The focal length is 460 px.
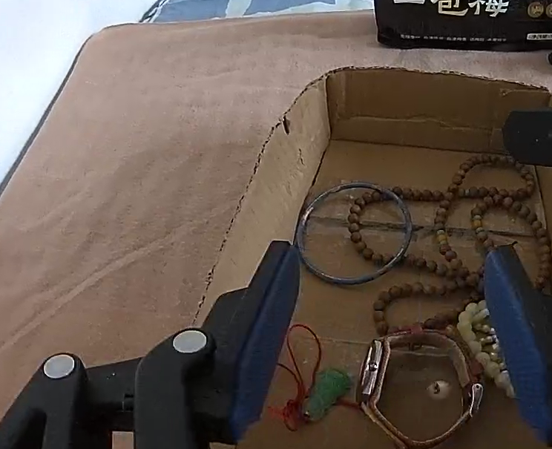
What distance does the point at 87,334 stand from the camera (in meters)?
0.263

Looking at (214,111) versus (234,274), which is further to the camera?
(214,111)

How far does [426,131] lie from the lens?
305mm

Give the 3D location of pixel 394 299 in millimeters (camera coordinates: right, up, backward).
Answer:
(63, -42, -244)

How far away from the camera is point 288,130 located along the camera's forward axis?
0.897 ft

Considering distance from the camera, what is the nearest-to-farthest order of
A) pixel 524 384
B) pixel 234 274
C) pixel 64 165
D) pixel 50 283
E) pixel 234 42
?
pixel 524 384, pixel 234 274, pixel 50 283, pixel 64 165, pixel 234 42

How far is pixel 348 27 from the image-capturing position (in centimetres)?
45.3

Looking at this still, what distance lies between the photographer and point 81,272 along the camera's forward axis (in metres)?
0.294

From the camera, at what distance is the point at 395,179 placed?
29.7cm

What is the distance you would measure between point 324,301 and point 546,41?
0.348 meters

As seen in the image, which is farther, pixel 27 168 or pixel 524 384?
pixel 27 168

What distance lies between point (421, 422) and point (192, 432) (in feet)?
0.530

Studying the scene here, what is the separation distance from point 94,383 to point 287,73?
373mm

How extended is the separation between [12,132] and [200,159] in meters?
0.214

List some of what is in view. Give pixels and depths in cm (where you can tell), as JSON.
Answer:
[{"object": "tan blanket", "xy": [127, 153], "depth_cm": 36.9}, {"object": "thin blue bangle", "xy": [354, 232]}, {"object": "wristwatch", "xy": [417, 383], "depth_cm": 20.7}, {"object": "open cardboard box", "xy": [276, 190], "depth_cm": 26.3}]

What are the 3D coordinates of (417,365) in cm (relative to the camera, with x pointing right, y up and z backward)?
(6.5, -7.2, -21.2)

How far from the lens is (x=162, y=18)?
584 millimetres

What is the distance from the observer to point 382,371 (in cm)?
19.3
